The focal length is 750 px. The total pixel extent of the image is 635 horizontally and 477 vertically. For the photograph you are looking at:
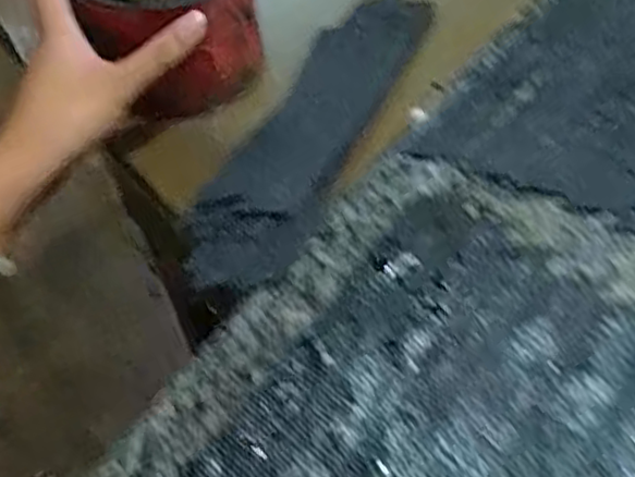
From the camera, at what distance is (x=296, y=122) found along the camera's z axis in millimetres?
429

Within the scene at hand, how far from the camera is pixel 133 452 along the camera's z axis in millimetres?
321

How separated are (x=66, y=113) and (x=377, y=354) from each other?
19.2 centimetres

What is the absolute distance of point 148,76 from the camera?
0.382 meters

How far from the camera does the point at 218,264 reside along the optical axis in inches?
15.03

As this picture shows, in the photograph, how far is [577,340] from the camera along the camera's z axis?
0.345 m

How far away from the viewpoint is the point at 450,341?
1.128 feet

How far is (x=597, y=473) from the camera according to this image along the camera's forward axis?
31.0 centimetres

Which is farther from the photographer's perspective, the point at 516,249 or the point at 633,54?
the point at 633,54

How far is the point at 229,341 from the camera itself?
35.0 cm

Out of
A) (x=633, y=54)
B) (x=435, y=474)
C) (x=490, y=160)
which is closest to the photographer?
(x=435, y=474)

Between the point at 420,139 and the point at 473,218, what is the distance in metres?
0.059

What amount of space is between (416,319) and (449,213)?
6.7cm

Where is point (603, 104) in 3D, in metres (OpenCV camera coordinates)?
(0.162, -0.076, 0.429)

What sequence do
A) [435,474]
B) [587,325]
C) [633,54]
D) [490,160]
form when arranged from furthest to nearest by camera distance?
[633,54]
[490,160]
[587,325]
[435,474]

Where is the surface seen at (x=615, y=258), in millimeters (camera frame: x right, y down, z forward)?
(146, 10, 372)

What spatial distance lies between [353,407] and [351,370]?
17 millimetres

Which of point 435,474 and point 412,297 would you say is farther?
point 412,297

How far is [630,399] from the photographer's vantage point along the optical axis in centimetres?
32.8

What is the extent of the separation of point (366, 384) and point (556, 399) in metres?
0.082

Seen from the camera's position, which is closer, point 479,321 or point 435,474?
point 435,474

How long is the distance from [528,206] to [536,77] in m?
0.097

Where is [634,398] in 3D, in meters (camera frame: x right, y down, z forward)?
(0.136, 0.069, 0.329)
